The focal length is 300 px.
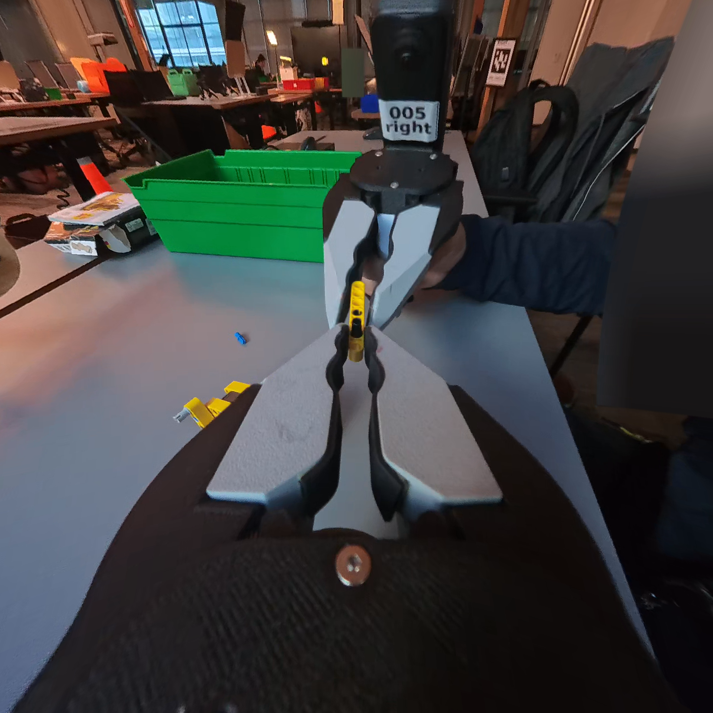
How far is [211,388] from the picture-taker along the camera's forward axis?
0.258 m

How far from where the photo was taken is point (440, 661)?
0.132 ft

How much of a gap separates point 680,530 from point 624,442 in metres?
0.189

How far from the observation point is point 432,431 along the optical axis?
0.260 ft

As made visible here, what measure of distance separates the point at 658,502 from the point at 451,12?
0.392 metres

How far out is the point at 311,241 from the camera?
0.401 m

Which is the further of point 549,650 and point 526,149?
point 526,149

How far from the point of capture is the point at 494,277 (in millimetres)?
329

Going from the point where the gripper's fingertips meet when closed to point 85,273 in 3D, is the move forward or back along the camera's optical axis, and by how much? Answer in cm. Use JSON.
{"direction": "forward", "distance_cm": 26.2}

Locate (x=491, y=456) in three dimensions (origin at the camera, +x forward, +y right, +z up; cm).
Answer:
(7.3, 3.3, -2.4)

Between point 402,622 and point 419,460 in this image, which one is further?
point 419,460

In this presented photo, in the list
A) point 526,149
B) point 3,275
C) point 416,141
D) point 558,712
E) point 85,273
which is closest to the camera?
point 558,712

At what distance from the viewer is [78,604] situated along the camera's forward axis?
0.498ft

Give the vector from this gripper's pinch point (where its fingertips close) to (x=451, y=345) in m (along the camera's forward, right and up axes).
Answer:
(0.141, 0.094, -0.005)

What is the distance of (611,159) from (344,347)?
1.095m

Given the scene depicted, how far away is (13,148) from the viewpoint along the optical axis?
1.376 m

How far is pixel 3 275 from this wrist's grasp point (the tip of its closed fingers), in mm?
355

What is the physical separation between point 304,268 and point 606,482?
461mm

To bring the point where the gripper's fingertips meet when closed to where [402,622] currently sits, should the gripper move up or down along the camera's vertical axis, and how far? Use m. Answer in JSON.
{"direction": "down", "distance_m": 0.054}

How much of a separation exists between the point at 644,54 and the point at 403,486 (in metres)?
1.171

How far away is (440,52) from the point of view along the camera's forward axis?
0.159m

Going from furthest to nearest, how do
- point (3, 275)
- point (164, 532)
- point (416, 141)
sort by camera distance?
point (3, 275) → point (416, 141) → point (164, 532)

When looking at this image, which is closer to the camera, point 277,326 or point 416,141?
point 416,141

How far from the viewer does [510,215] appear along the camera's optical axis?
3.019ft

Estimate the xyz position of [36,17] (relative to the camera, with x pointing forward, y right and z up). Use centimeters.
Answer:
(416.1, -445.0, 471.4)

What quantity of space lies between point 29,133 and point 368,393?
202.4 cm

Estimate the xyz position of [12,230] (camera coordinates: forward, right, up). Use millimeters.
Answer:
(1842, -2116, 778)
